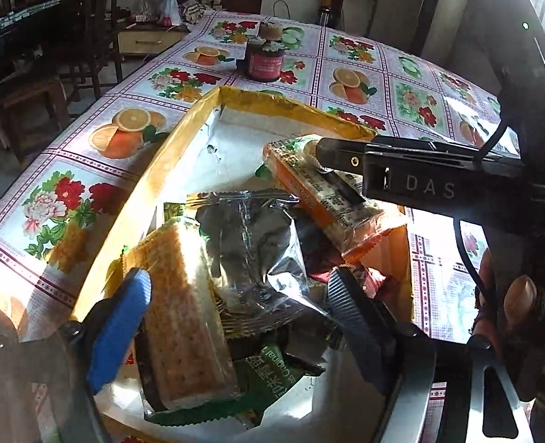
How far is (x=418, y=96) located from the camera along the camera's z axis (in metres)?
0.413

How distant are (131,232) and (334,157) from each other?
133 mm

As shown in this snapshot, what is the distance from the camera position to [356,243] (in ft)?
0.572

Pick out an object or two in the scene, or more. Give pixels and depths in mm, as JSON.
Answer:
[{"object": "yellow-rimmed cardboard tray", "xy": [168, 152], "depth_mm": 196}, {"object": "long cracker pack", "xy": [186, 309], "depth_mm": 119}]

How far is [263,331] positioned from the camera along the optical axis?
0.129 meters

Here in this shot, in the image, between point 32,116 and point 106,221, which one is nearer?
point 106,221

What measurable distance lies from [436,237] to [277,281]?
0.647ft

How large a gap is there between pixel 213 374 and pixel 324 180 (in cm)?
15.0

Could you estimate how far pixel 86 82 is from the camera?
1.474m

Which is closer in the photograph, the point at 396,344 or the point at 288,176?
the point at 396,344

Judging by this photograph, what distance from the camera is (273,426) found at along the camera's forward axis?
0.134 meters

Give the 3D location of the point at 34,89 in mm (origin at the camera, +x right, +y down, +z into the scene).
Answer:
(-1073, -587, 844)

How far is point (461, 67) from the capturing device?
148.9cm

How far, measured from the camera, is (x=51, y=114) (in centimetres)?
116.2

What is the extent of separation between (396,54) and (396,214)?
45.9 cm

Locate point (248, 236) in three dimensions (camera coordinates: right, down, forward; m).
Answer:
(-0.013, 0.009, 0.156)

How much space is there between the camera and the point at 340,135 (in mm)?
288
